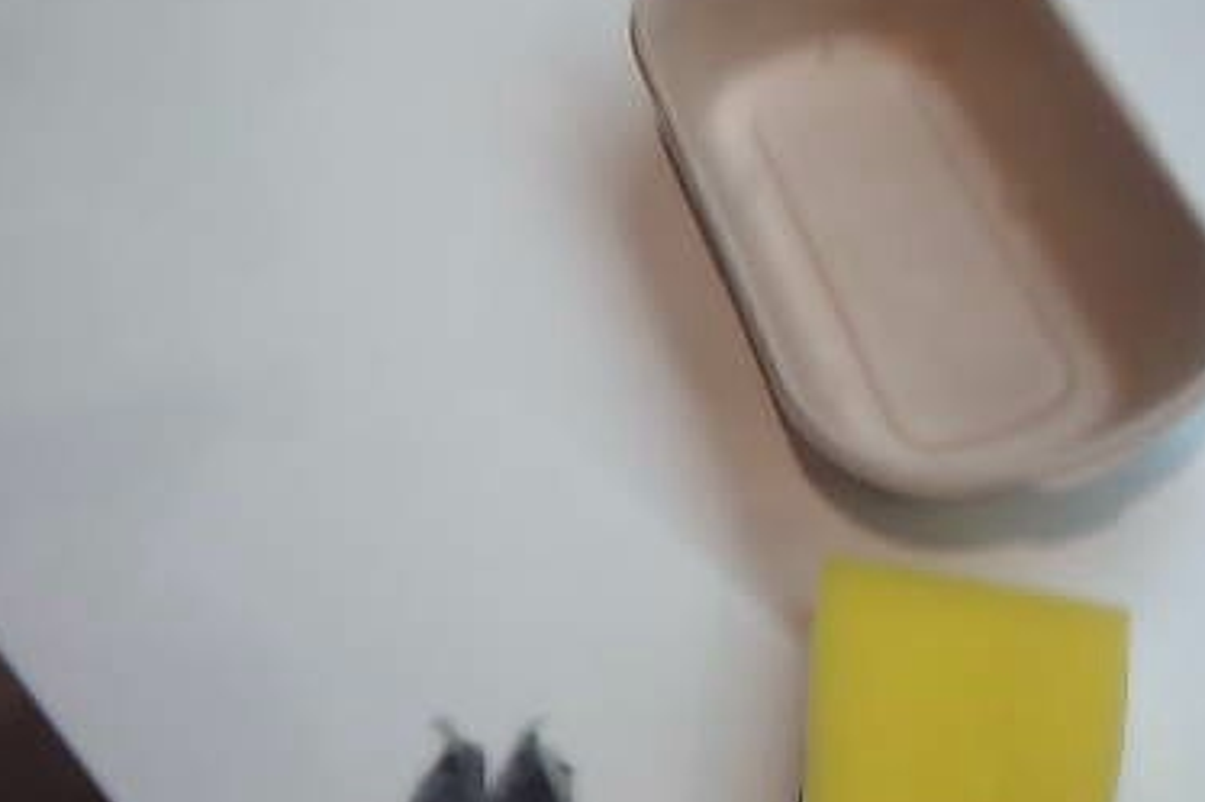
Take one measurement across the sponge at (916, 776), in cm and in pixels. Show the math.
Actual size ≈ 6.2 cm
Endpoints: (807, 769), (1116, 790)
Size in the image = sqrt((1116 - 807)^2 + (790 - 769)^2) = 310 px
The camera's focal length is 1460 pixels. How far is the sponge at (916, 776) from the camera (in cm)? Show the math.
Distance from the camera = focal length * actual size / size in the image = 1460 * 6.2 / 310 = 29.2 cm
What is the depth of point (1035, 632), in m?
0.317
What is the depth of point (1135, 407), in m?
0.358
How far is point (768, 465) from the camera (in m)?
0.381
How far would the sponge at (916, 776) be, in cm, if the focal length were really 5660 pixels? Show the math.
Distance from the camera = focal length * actual size / size in the image = 5660 * 6.2 / 310 = 113.2 cm
